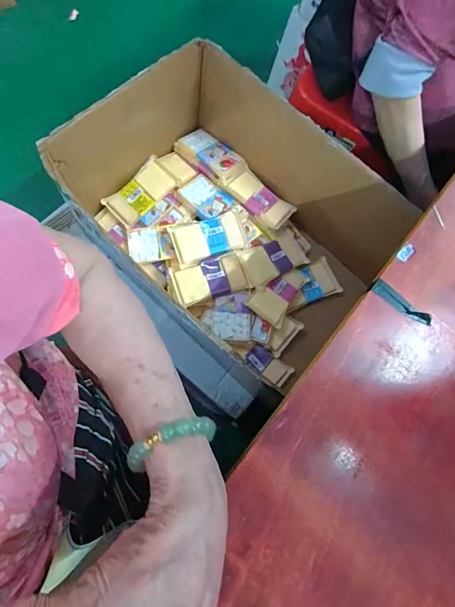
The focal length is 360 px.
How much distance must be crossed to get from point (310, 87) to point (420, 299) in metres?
0.554

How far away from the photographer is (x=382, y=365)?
345 mm

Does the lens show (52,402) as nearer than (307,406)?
No

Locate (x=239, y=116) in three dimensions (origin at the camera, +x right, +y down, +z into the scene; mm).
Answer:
(22, -356, 672)

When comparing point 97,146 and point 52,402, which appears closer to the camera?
point 52,402

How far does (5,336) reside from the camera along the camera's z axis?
199mm

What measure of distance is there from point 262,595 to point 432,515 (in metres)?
0.152

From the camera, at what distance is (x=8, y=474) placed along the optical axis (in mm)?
246

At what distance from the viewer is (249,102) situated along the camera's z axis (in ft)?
2.079

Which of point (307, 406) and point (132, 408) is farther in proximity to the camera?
point (307, 406)

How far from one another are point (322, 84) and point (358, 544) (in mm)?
735

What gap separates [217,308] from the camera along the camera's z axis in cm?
66.1

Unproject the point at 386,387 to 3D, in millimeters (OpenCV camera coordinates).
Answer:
(146, 76, 342)

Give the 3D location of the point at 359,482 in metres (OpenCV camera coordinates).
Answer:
(0.110, 0.148, 0.316)

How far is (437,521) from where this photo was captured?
0.314 metres

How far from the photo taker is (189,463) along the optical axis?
0.206m

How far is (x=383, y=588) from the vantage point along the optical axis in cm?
29.6

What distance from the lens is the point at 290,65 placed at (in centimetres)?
112.3

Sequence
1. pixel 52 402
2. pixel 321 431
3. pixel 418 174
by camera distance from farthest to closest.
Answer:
pixel 418 174 > pixel 52 402 > pixel 321 431

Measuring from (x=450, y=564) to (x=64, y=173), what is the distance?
643 millimetres

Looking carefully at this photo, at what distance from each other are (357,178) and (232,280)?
0.270m

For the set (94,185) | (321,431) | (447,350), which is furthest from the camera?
(94,185)

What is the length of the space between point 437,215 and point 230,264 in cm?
35.7
